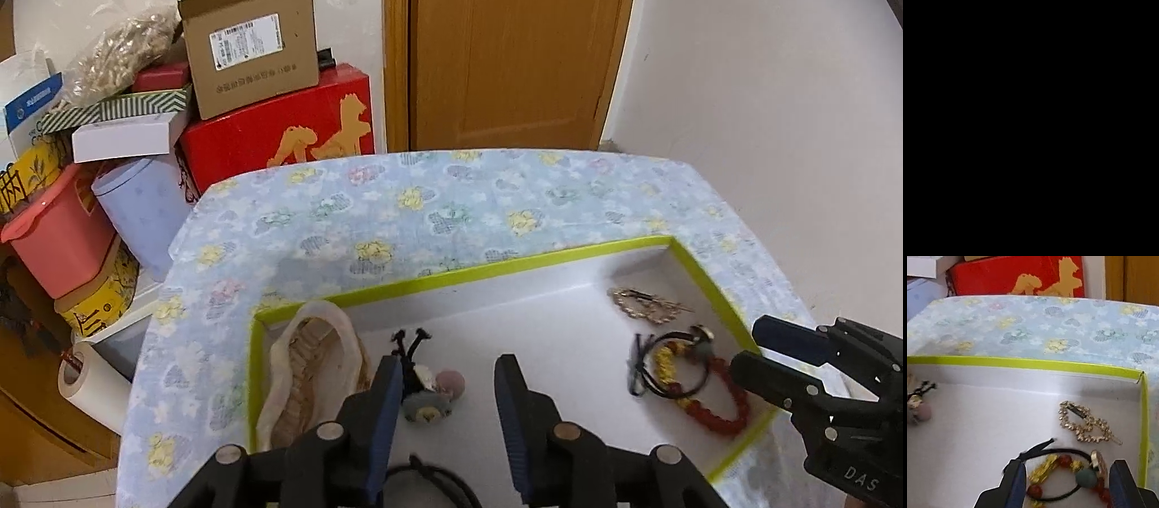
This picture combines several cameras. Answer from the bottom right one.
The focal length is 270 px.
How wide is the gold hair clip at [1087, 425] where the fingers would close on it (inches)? Approximately 0.9 in.
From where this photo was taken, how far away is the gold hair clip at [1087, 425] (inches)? Close to 7.7 in.
